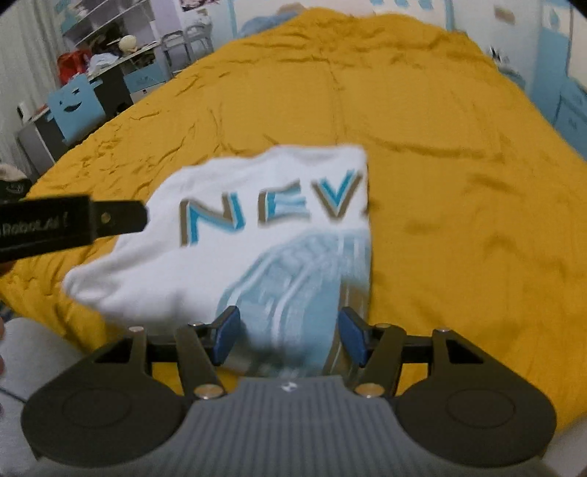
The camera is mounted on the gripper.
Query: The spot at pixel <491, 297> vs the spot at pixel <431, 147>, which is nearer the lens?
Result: spot at pixel <491, 297>
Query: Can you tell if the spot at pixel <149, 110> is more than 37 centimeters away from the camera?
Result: Yes.
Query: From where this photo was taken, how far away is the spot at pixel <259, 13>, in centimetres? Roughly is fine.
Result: 135
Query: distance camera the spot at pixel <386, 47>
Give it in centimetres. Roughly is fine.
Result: 94
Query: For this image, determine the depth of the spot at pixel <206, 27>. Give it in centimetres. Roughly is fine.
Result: 148
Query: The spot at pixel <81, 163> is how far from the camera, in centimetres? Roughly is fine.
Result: 66
